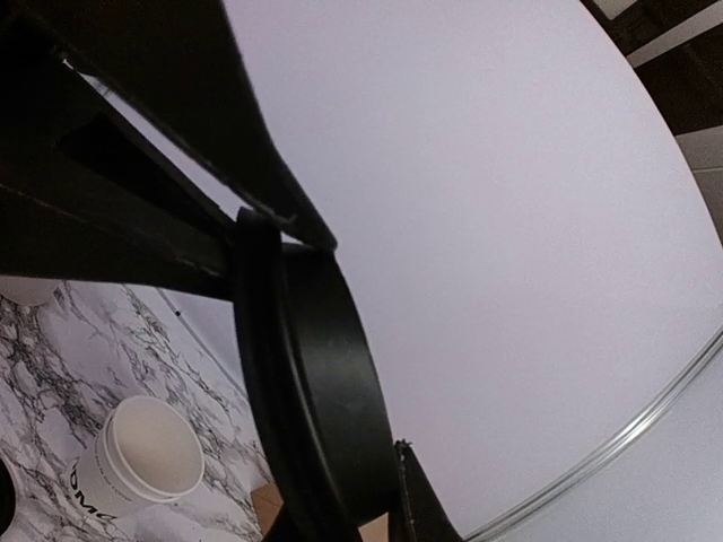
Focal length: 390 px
- Can you tell me which is farther away, the point at (209, 405) or the point at (140, 62)?
- The point at (209, 405)
- Compared to the point at (229, 501), how much farther from the lens is the point at (649, 320) (millimeters)?
- Approximately 192 mm
- is the camera less than 1000 mm away from the point at (369, 71)
Return a boolean.
- True
- the depth at the point at (573, 105) (millimeters)?
- Approximately 578 mm
- At what distance from the camera does the point at (444, 311) appear (millimeters)?
- Approximately 636 mm
- What's the length of the vector from the point at (444, 311) to the point at (209, 405) (millimeters)?
- Approximately 404 mm
- Give an estimate of the distance between the point at (369, 71) and the point at (573, 105). Measure in millimeters.
- Approximately 368 mm
